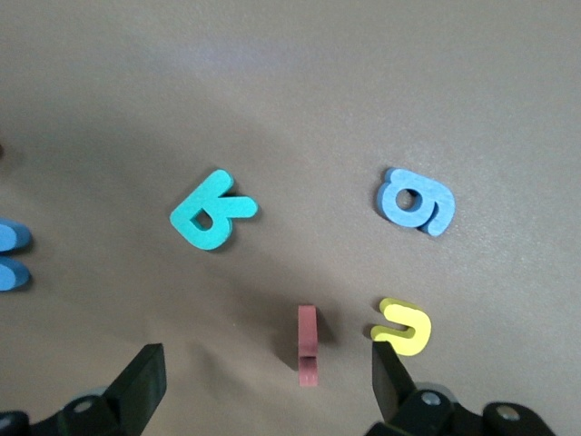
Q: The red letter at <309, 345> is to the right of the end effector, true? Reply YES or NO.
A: YES
